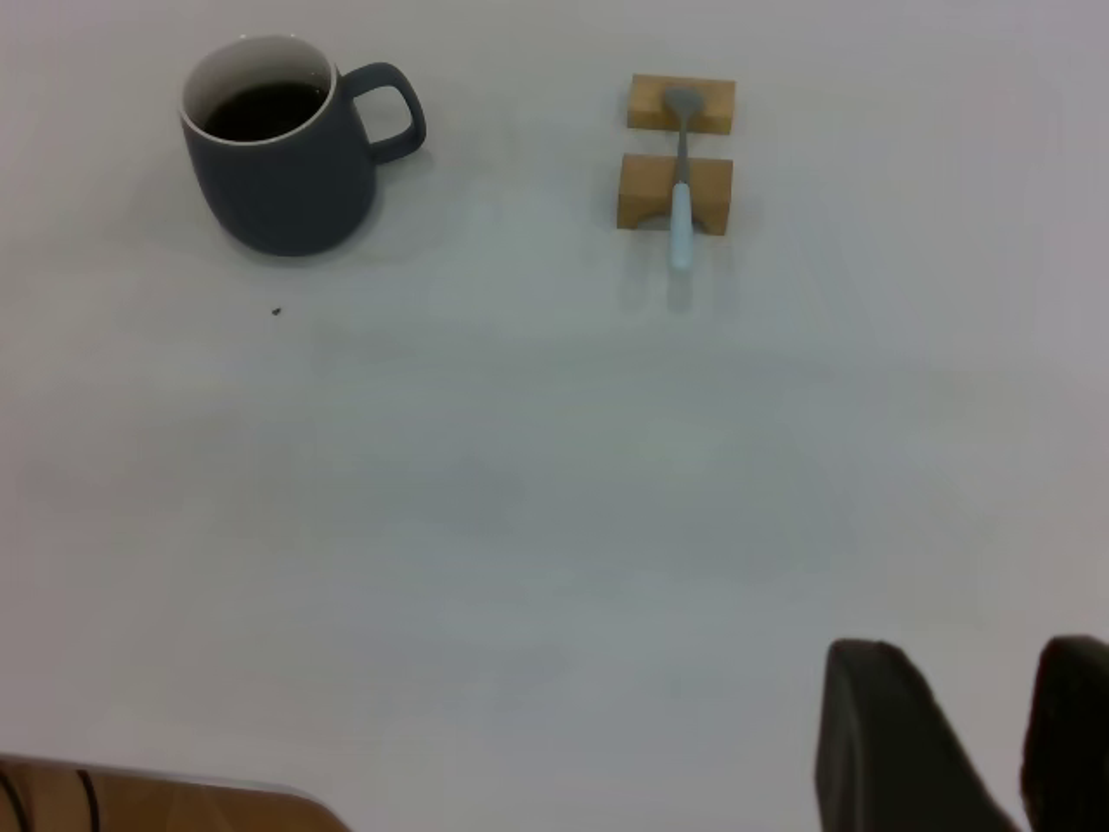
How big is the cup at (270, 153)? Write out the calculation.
True span ≈ 10.5 cm
Endpoints: (219, 220), (336, 70)
Span in pixels = √((336 - 219)² + (220 - 70)²) = 190 px
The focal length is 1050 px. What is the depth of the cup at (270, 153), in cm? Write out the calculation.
Distance = focal length × true span / span in pixels = 1050 × 10.5 / 190 = 58.0 cm
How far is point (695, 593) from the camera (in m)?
0.484
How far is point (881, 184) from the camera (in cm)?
59.9
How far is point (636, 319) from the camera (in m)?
0.560
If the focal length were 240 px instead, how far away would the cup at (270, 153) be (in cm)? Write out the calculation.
Distance = focal length × true span / span in pixels = 240 × 10.5 / 190 = 13.3 cm
